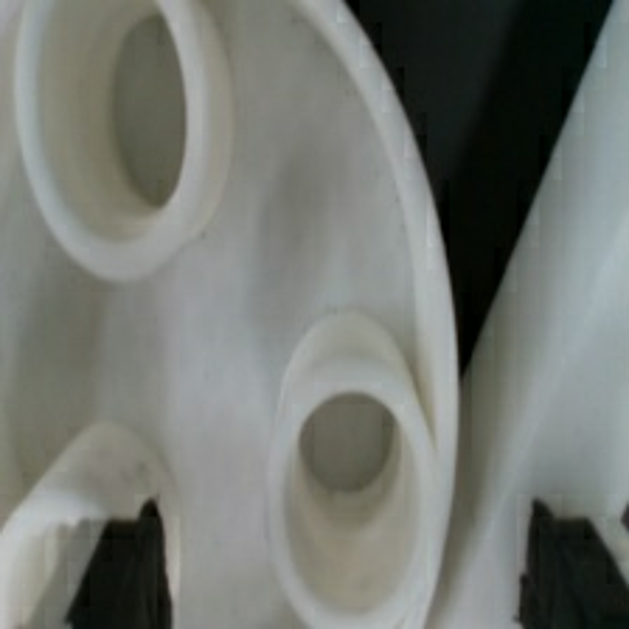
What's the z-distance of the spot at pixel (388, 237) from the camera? 100 mm
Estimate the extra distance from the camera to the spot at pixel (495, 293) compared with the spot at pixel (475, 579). 21 mm
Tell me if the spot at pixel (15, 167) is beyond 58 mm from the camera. Yes
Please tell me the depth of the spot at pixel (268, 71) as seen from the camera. 97 mm
